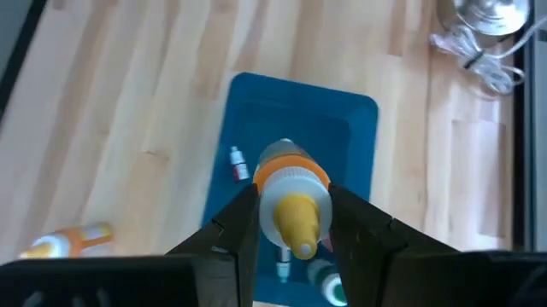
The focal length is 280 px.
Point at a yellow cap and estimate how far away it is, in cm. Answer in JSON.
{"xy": [297, 210], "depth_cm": 9.1}
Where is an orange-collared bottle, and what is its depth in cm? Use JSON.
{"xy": [73, 242], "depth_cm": 27.7}
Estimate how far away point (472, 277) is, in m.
0.040
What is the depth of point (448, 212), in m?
0.393
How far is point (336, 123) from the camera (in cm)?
40.1
